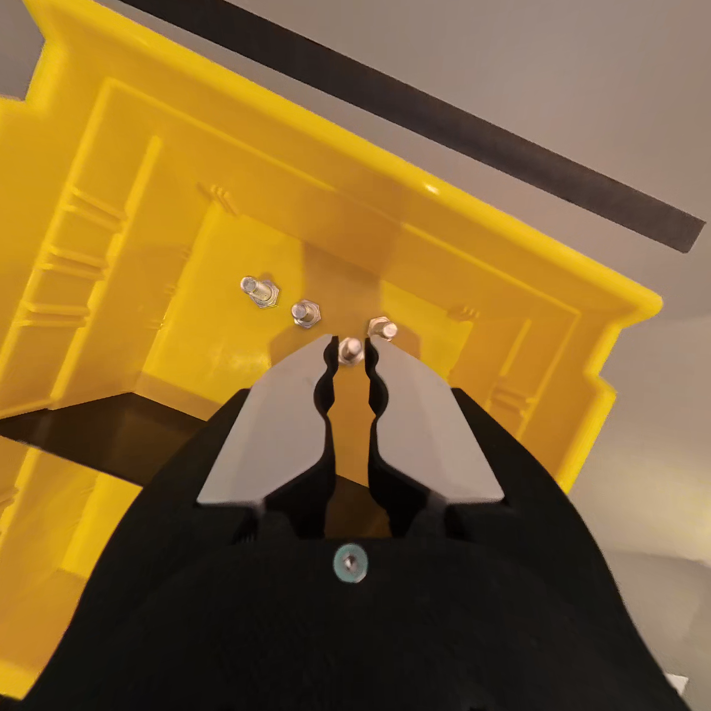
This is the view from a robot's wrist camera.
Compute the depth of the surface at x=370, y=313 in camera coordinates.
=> About 19.5cm
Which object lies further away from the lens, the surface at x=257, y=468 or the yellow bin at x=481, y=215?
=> The yellow bin at x=481, y=215
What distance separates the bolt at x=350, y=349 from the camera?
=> About 17.2cm
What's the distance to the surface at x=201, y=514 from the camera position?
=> About 6.1cm
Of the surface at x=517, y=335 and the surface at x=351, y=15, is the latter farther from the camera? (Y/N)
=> Y
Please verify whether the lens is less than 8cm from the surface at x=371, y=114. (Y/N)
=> N
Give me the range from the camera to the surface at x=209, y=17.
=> About 17.7cm
